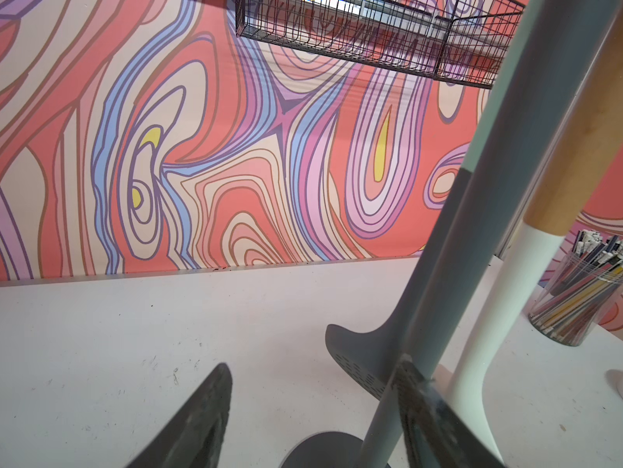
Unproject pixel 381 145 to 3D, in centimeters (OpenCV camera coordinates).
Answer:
(15.4, -18.3, 57.4)

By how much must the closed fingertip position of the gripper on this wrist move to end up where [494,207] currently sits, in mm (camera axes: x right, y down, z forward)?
(71, -59, 6)

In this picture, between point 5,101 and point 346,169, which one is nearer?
point 5,101

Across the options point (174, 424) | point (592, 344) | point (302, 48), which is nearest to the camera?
point (174, 424)

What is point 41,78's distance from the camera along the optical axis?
35.9 centimetres

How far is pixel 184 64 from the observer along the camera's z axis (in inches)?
15.88

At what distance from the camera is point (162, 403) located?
309 mm

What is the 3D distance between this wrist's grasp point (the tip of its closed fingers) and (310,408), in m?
0.279

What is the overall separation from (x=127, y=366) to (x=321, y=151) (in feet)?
1.498

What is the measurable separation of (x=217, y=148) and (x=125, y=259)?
0.869ft

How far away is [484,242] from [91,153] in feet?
1.750

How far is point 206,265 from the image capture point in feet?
1.815

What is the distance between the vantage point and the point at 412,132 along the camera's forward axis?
58.3 centimetres

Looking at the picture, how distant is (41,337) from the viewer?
357 mm

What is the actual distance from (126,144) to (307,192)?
32.9 cm

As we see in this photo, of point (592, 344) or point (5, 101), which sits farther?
point (592, 344)

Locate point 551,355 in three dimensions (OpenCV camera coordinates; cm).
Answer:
(42.6, 20.1, 46.4)

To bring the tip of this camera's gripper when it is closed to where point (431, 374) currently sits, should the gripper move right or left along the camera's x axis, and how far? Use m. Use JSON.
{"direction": "right", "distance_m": 0.065}

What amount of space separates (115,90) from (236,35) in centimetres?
19.7

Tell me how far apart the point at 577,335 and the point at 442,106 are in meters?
0.493

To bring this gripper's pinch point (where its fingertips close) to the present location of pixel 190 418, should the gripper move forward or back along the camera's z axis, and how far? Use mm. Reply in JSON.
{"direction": "back", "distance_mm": 27}

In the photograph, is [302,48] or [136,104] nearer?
[302,48]

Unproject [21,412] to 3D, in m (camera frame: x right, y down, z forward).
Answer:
(-0.311, 0.178, 0.284)

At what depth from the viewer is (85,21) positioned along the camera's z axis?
348mm

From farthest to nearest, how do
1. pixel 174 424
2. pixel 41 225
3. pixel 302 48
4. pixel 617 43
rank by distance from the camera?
pixel 41 225, pixel 302 48, pixel 617 43, pixel 174 424

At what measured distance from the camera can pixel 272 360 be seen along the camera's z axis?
0.377 m

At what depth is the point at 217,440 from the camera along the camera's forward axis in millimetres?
85
